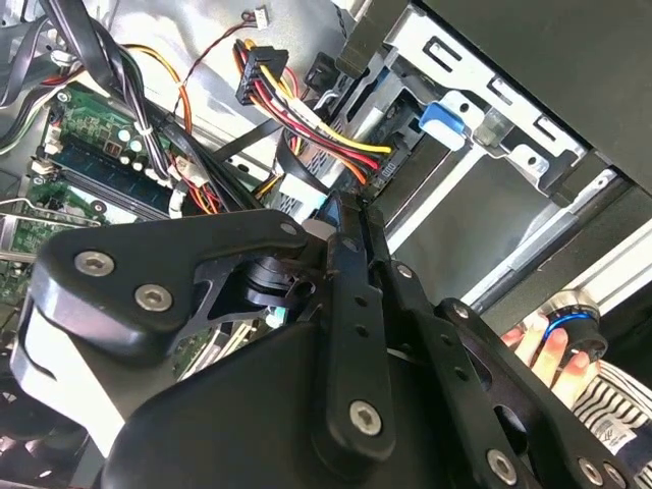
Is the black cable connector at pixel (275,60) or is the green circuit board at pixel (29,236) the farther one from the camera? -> the green circuit board
